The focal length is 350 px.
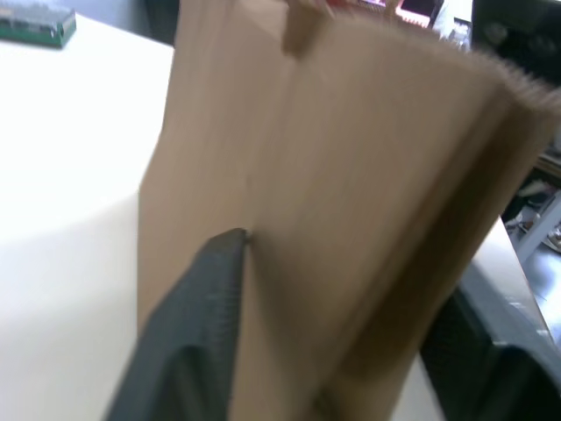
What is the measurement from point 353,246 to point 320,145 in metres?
0.02

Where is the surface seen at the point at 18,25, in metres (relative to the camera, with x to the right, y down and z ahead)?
(-0.337, -0.238, 0.440)

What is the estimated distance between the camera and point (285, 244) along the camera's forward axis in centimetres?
8.2

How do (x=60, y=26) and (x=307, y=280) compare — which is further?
(x=60, y=26)

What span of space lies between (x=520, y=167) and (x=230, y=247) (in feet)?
0.19

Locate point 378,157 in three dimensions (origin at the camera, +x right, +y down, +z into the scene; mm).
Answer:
(17, -9, 61)

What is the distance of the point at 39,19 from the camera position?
0.46 meters

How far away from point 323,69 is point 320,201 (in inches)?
1.26

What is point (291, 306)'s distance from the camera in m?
0.08

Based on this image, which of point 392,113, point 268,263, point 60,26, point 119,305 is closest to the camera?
point 392,113

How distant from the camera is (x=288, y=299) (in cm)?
7.8

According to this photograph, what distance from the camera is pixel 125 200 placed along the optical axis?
0.819 feet

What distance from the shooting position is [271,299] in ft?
0.28

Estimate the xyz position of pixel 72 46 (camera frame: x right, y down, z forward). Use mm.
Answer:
(-302, -237, 495)

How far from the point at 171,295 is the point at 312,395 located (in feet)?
0.12

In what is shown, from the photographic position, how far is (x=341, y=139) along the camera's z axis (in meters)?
0.07

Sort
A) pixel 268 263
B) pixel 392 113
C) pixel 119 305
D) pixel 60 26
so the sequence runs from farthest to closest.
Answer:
pixel 60 26 → pixel 119 305 → pixel 268 263 → pixel 392 113

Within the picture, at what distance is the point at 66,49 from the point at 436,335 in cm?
58.5

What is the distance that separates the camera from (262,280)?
89mm

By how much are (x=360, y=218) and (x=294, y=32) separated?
0.163 ft

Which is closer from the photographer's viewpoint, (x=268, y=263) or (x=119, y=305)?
(x=268, y=263)

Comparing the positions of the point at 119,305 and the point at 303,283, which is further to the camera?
the point at 119,305

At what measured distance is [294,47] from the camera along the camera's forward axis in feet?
0.28
